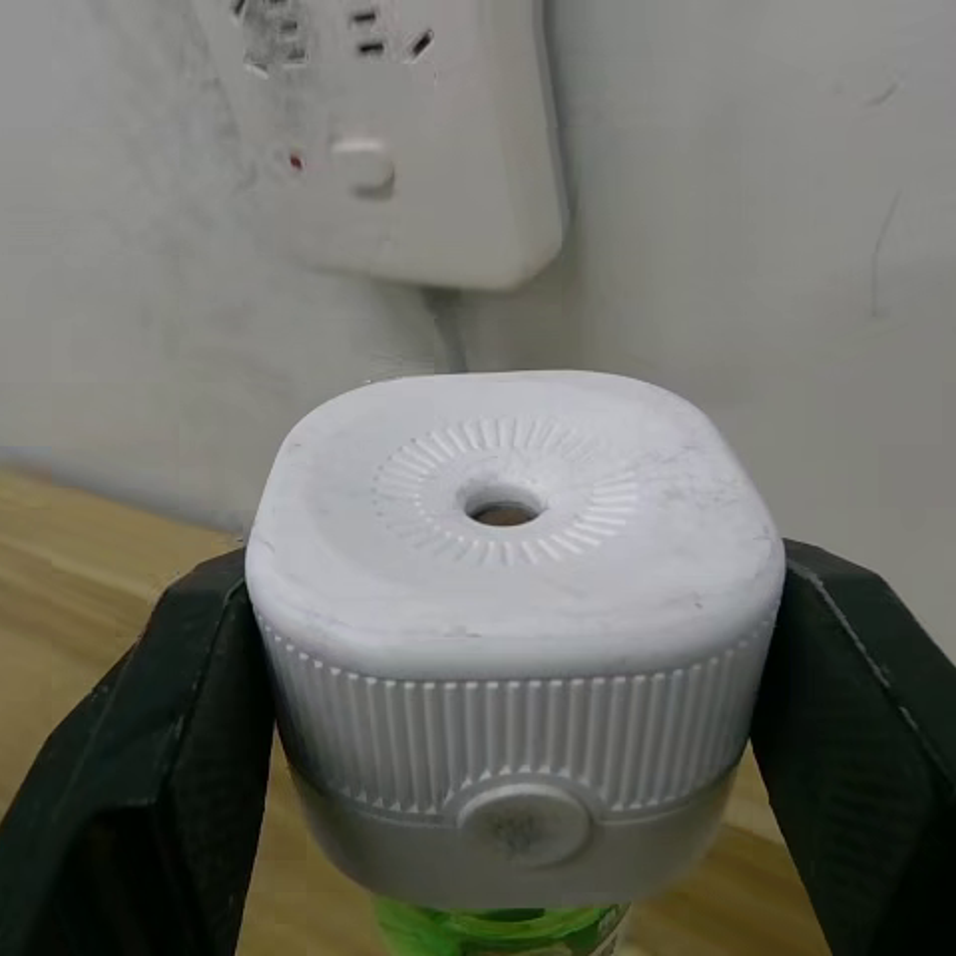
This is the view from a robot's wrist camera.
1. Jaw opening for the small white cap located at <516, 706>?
About 4.7 cm.
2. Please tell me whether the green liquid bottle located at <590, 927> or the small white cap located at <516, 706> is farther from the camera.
The green liquid bottle.
